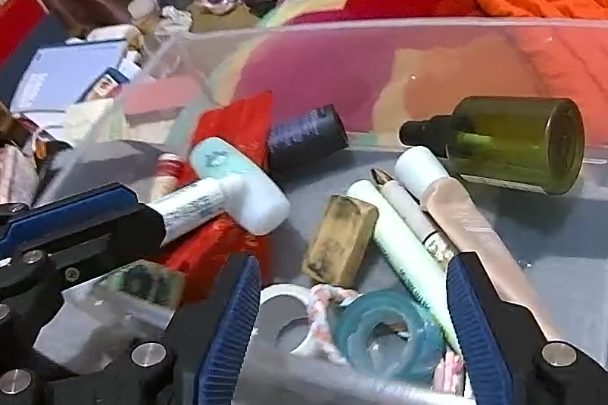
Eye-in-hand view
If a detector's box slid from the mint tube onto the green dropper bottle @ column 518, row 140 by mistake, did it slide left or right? right
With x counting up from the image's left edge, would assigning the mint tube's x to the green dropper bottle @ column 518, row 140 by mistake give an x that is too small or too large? too small
